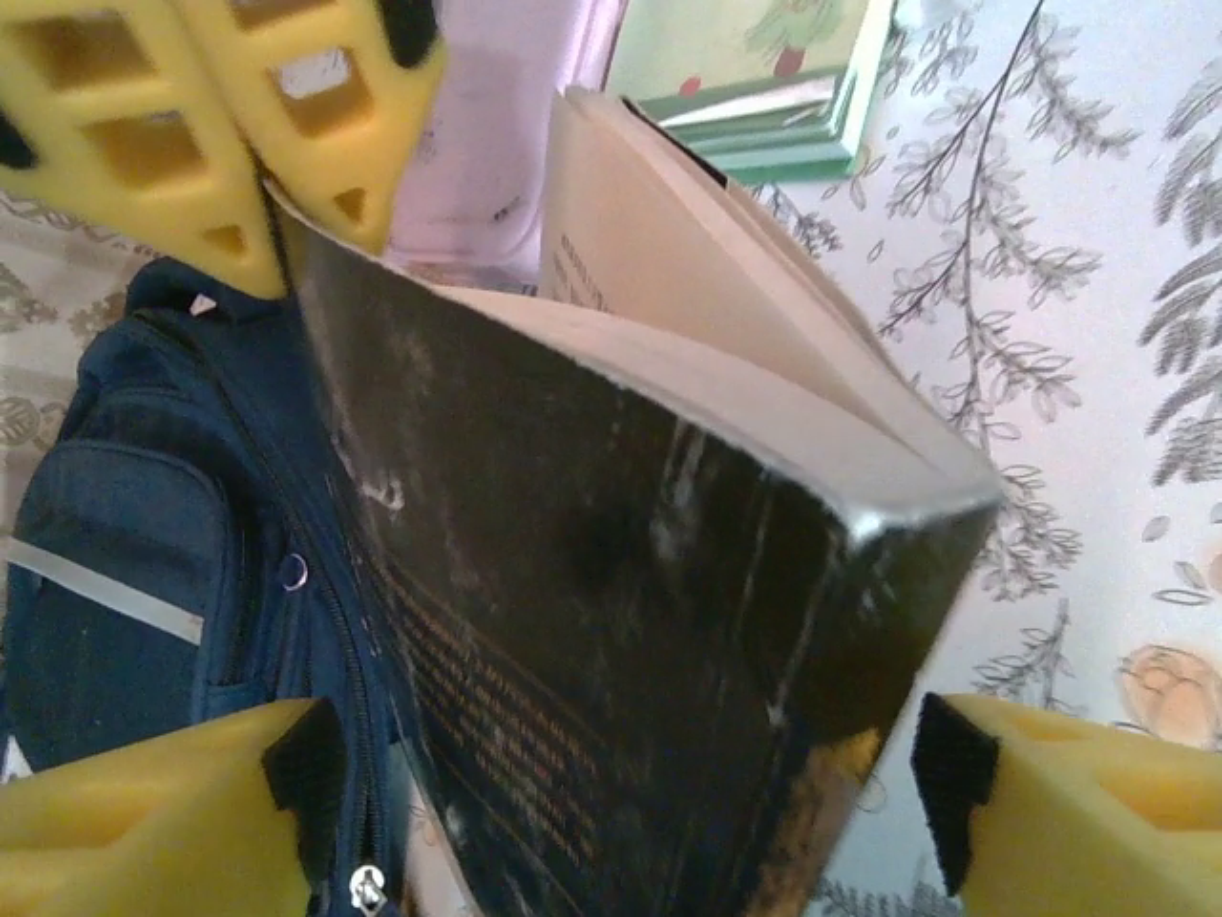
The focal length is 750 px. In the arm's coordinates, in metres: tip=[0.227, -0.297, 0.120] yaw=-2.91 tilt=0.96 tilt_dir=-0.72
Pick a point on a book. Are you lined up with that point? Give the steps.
Book: at (760, 85)
Where the gripper would land, going straight down: (631, 732)
Offset right in the image ≈ -0.013 m (measured in the arm's xy plane; from this camera angle, the point appears right of the landing spot)
Offset up in the image ≈ 0.160 m
Image right, in the arm's axes = (cos(yaw), sin(yaw)) = (cos(-2.91), sin(-2.91)) = (-0.973, -0.230)
Image up, in the arm's axes = (-sin(yaw), cos(yaw)) = (0.230, -0.973)
Move = offset right · image right + offset up · image up = -0.013 · (-0.973, -0.230) + 0.160 · (0.230, -0.973) = (0.049, -0.153) m
Target = tip + move = (0.227, -0.297) + (0.049, -0.153) = (0.276, -0.450) m
Distance to move = √(0.049² + (-0.153)²) = 0.161 m
Lined up (within 0.02 m)? 0.161 ≥ 0.02, so no
